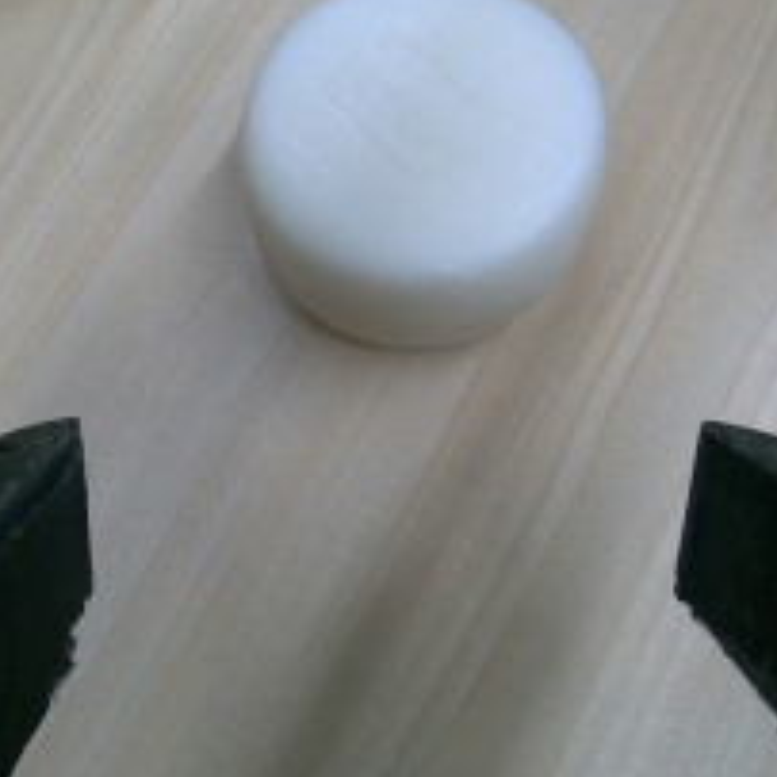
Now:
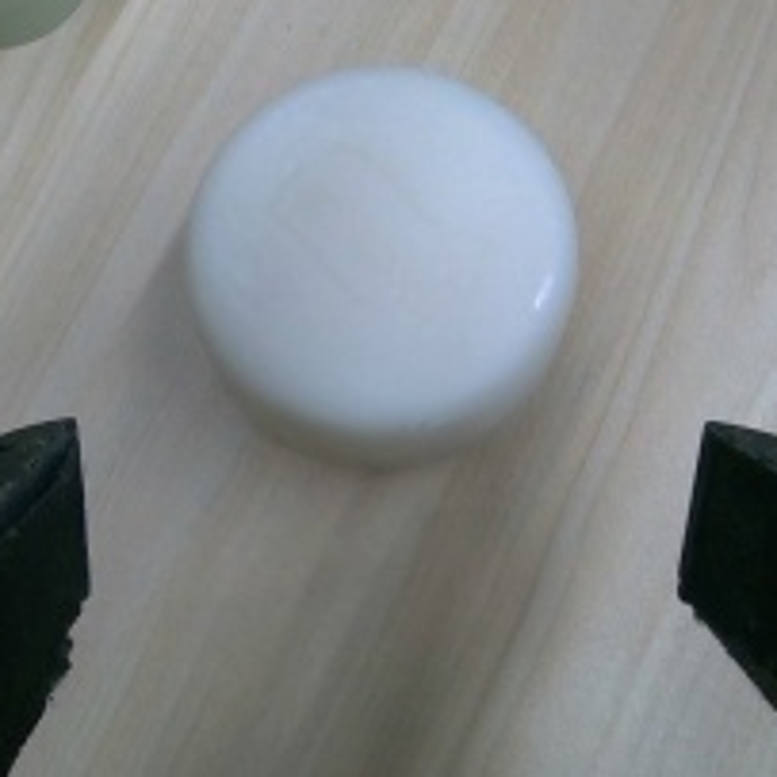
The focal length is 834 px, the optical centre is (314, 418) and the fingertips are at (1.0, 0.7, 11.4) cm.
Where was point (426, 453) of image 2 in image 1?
[460, 326]
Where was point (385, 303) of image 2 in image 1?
[427, 169]
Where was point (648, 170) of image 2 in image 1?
[678, 99]
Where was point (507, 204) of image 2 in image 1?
[544, 88]
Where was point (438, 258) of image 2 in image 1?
[478, 131]
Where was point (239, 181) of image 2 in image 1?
[297, 61]
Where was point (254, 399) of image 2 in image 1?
[298, 258]
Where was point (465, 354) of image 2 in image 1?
[502, 215]
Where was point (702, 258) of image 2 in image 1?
[725, 182]
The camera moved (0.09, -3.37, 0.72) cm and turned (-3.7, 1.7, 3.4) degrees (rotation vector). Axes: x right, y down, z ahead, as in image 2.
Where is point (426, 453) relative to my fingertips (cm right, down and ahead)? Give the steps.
In image 1: (460, 326)
Lens distortion: small
With the camera's turn undone = (460, 326) rotated by (3.7, -1.7, -3.4) degrees = (429, 264)
Disparity in y = 264 - 453 = -189 px
Pixels from centre = 264 - 418 = -154 px
Depth = (focal length * move down - pixels from centre * move ahead) / disparity = (834 * (-3.37) - (-154) * 0.72) / (-189) = (-2810.58 - (-110.88)) / (-189) = -2699.7 / (-189) = 14.3 cm
Right of the camera = (x - centre x) * depth / focal length = (426 - 314) * 14.3 / 834 = 1.9 cm
Down from the camera = (y - centre y) * depth / focal length = (453 - 418) * 14.3 / 834 = 0.6 cm
From the fingertips = (right, down, depth) - fingertips = (1.9, 0.6, 14.3) - (1.0, 0.7, 11.4) = (0.9, -0.1, 2.9) cm
Between the fingers? no
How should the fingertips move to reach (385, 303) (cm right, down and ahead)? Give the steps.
In image 1: (427, 169)
Lens distortion: small
With the camera's turn undone = (427, 169) rotated by (3.7, -1.7, -3.4) degrees = (387, 104)
Disparity in y = 104 - 303 = -199 px
Pixels from centre = 104 - 418 = -314 px
Depth = (focal length * move down - pixels from centre * move ahead) / disparity = (834 * (-3.37) - (-314) * 0.72) / (-199) = (-2810.58 - (-226.08)) / (-199) = -2584.5 / (-199) = 13.0 cm
Right of the camera = (x - centre x) * depth / focal length = (385 - 314) * 13.0 / 834 = 1.1 cm
Down from the camera = (y - centre y) * depth / focal length = (303 - 418) * 13.0 / 834 = -1.8 cm
From the fingertips = (right, down, depth) - fingertips = (1.1, -1.8, 13.0) - (1.0, 0.7, 11.4) = (0.1, -2.5, 1.6) cm
Between the fingers? no
